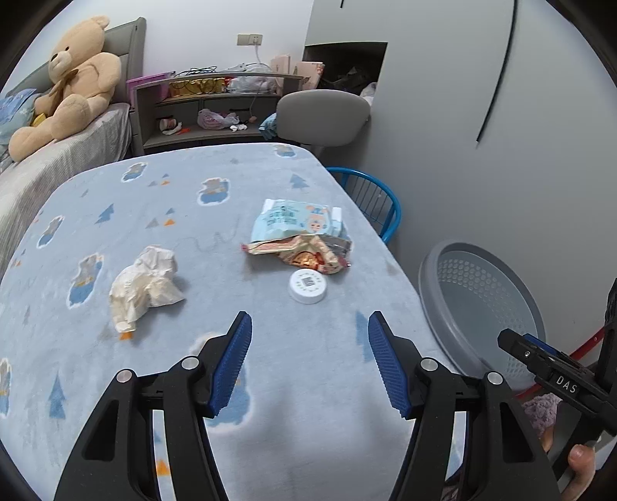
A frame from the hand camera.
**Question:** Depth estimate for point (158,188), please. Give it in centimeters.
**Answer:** 34.1

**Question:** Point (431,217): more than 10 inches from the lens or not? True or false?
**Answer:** True.

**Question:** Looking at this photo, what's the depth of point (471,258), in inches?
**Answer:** 13.9

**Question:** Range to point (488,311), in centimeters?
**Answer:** 36.1

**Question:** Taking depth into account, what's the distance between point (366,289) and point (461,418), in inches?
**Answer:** 7.3

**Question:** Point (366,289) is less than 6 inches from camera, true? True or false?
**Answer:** False.

